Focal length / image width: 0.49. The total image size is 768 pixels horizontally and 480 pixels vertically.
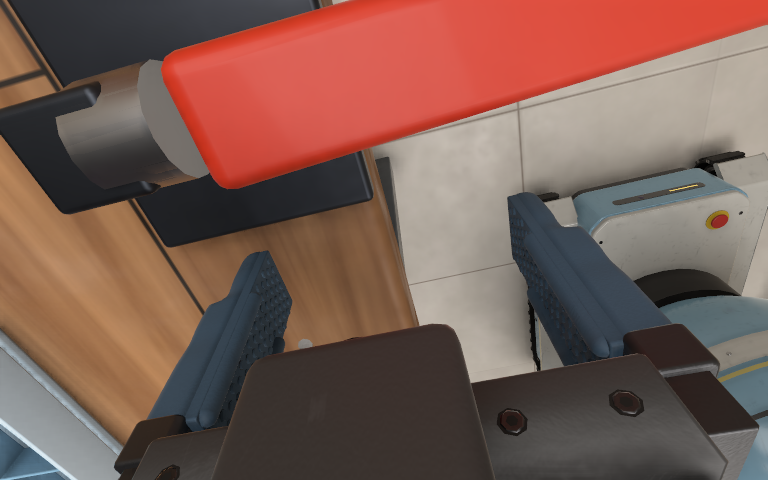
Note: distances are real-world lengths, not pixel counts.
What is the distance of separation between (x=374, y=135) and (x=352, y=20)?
2.0 cm

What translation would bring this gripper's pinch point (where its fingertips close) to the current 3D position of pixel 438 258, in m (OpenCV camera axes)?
(0.157, 0.049, 0.986)

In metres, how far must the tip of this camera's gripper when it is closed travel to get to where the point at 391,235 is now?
0.055

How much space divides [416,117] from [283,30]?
1.10 inches

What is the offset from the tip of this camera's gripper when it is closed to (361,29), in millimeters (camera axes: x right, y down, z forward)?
(-7, -41, -91)

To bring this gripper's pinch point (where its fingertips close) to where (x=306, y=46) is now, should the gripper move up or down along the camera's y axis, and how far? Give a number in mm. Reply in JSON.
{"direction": "up", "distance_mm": 38}

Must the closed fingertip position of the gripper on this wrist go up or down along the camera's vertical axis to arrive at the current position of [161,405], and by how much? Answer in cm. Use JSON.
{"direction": "down", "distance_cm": 3.6}

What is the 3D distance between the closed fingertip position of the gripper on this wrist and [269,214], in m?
0.057

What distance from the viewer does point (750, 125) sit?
0.962 m

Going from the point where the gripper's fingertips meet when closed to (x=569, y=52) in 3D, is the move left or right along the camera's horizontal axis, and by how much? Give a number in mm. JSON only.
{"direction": "right", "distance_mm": 33}

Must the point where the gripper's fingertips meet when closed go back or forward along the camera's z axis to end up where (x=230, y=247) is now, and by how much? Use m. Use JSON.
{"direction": "forward", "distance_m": 0.035}

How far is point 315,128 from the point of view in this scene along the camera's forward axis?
0.240 ft

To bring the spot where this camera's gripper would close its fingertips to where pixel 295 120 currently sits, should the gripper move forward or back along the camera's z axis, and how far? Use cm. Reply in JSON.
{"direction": "back", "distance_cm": 8.7}

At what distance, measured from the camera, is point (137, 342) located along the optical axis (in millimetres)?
225

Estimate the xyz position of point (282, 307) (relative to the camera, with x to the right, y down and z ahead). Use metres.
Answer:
(-0.040, 0.027, 0.155)

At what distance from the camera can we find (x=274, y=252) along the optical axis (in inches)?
7.68

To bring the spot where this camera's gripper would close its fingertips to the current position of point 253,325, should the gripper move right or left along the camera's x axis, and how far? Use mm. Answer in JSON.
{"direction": "left", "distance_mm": 47}

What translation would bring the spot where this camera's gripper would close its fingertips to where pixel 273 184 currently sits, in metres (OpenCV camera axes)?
(-0.050, -0.028, 0.005)

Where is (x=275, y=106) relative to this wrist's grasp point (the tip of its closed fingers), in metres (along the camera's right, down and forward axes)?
(-0.023, -0.029, -0.088)

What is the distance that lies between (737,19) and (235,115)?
0.102 metres
